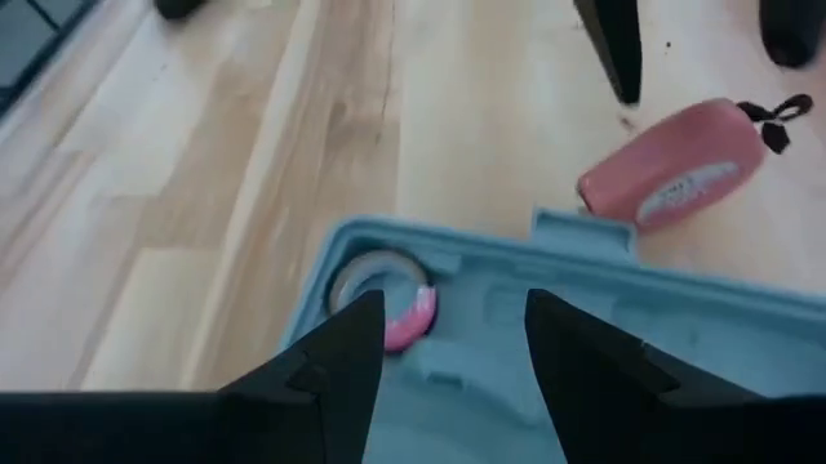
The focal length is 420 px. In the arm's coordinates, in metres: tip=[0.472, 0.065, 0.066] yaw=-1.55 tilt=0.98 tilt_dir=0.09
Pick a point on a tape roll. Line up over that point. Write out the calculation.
Tape roll: at (413, 322)
Spot straight below the gripper: (459, 368)
Error right in the picture ≈ -0.016 m
Error up in the picture ≈ 0.016 m
Picture right, in the arm's axes = (cos(yaw), sin(yaw)) = (cos(-1.55), sin(-1.55)) = (0.021, -1.000)
Picture up, in the arm's axes = (-sin(yaw), cos(yaw)) = (1.000, 0.021)
Move = error right * picture right + error up * picture up = -0.016 * (0.021, -1.000) + 0.016 * (1.000, 0.021) = (0.016, 0.016) m
Target = tip + move = (0.472, 0.065) + (0.016, 0.016) = (0.488, 0.081) m
Length of the move = sqrt(0.016^2 + 0.016^2) = 0.023 m
Lined up already (within 0.02 m)? 0.023 >= 0.02, so no
